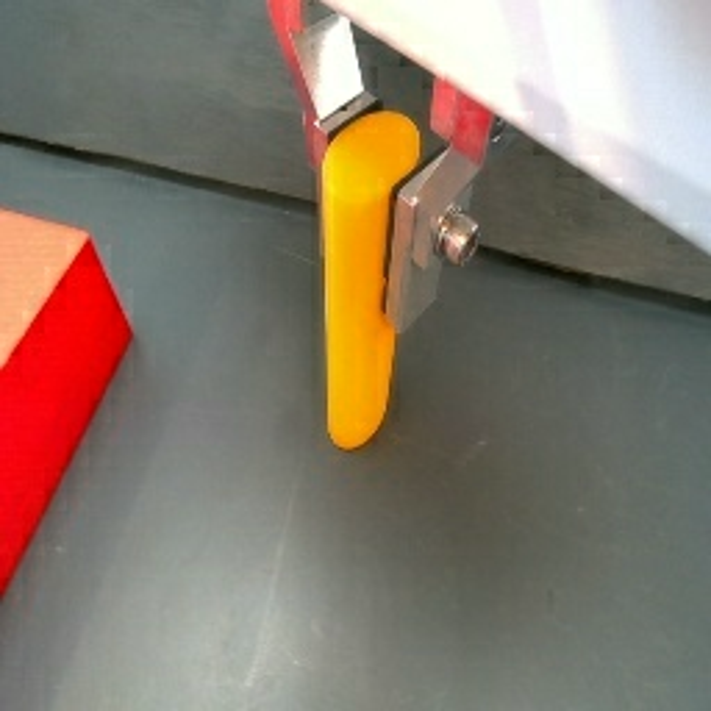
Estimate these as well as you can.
The spot at pixel <170, 492> sits 7.1 inches from the camera.
The spot at pixel <304, 159> appears at a camera distance of 9.8 inches.
Going straight from the spot at pixel <170, 492> to the spot at pixel <268, 645> covers 2.5 inches.
From the lens, the spot at pixel <515, 170> is about 9.0 inches away.
The estimated depth of the spot at pixel <284, 234> from the camera is 9.9 inches.
Between the spot at pixel <168, 290> and the spot at pixel <415, 609>, the one that lies farther from the camera is the spot at pixel <168, 290>.
The spot at pixel <168, 290> lies at a distance from the spot at pixel <304, 159> of about 3.7 inches.
